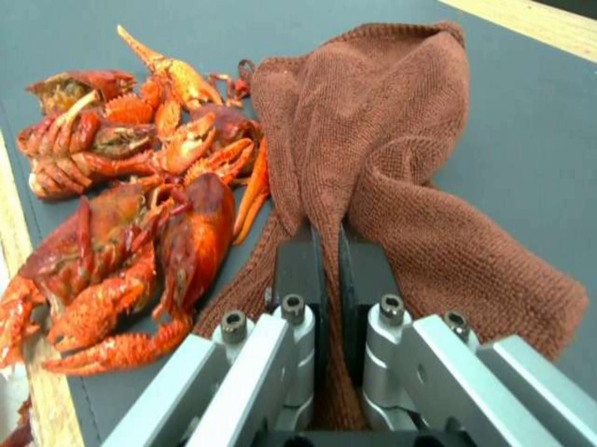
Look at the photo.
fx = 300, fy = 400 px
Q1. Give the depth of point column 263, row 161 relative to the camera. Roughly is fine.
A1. 6 in

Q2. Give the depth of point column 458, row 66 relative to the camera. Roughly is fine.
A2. 6 in

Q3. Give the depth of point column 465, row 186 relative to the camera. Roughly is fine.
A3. 6 in

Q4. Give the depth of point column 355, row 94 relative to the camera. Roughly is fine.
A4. 6 in

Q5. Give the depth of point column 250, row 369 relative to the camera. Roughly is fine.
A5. 3 in

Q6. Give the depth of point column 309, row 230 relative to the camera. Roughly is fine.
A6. 5 in

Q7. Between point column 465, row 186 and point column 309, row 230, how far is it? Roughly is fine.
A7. 4 in

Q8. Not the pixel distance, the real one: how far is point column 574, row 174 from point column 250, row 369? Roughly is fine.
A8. 8 in

